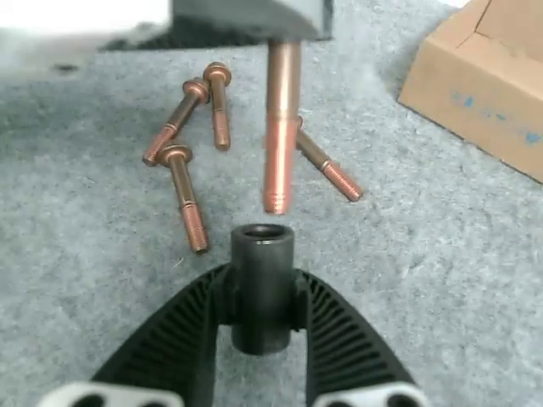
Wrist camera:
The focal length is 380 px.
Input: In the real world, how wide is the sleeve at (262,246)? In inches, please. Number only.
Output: 0.7
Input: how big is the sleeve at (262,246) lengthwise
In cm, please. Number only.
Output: 3.9
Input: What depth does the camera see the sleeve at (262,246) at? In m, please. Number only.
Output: 0.109
